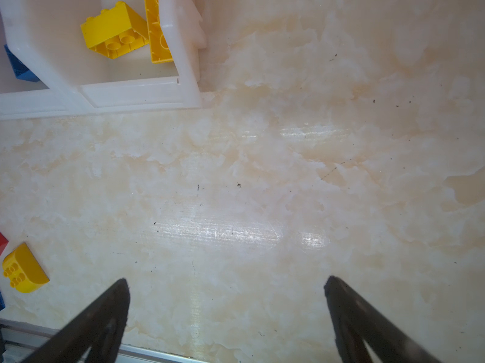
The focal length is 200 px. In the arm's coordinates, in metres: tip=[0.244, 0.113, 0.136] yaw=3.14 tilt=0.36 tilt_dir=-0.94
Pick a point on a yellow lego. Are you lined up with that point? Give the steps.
Yellow lego: at (114, 32)
Spot straight below the gripper: (251, 203)
Error right in the picture ≈ -0.117 m
Error up in the picture ≈ 0.149 m
Picture right, in the arm's axes = (cos(yaw), sin(yaw)) = (cos(3.14), sin(3.14)) = (-1.000, 0.002)
Picture up, in the arm's axes = (-sin(yaw), cos(yaw)) = (-0.002, -1.000)
Move = error right × picture right + error up × picture up = -0.117 × (-1.000, 0.002) + 0.149 × (-0.002, -1.000) = (0.117, -0.149) m
Target = tip + move = (0.244, 0.113) + (0.117, -0.149) = (0.361, -0.036) m
Distance to move = √(0.117² + (-0.149)²) = 0.189 m
Lined up (within 0.02 m)? 0.189 ≥ 0.02, so no
